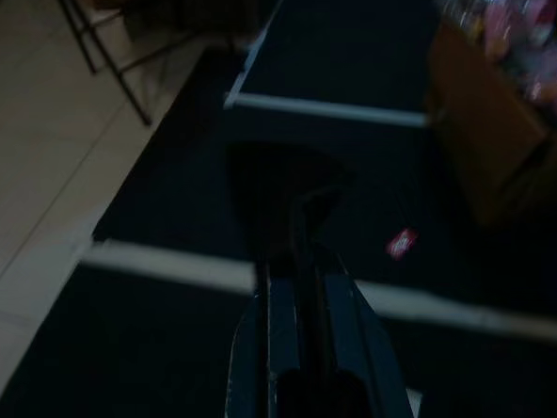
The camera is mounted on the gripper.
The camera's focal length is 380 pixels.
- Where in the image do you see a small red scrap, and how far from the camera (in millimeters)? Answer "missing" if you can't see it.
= (x=401, y=243), 911 millimetres
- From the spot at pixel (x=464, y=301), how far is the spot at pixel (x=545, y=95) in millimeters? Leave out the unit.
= 424
